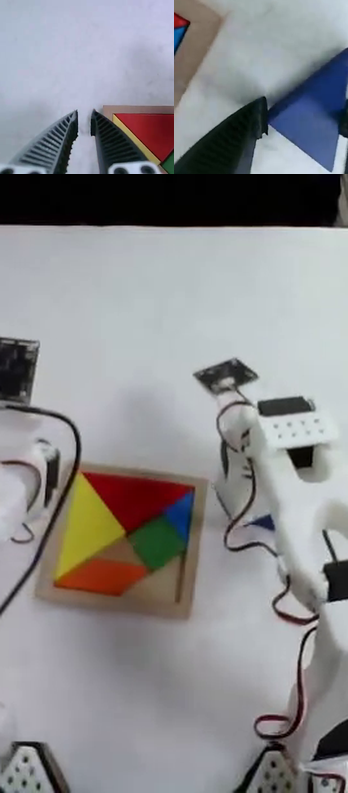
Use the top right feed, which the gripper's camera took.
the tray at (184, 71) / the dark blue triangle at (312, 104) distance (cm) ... 5
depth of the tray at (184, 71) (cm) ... 10
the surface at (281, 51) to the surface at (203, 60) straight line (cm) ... 3
